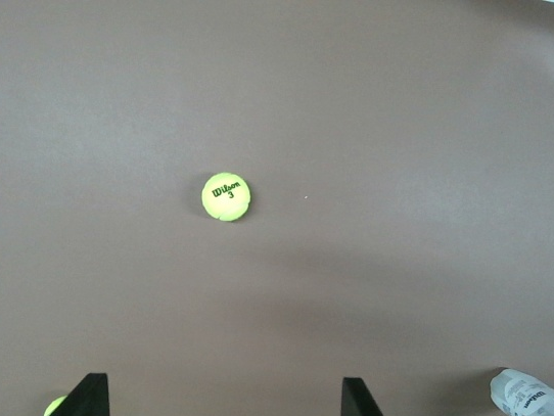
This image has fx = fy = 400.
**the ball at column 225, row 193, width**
7 centimeters

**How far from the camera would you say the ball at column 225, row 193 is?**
54 centimeters

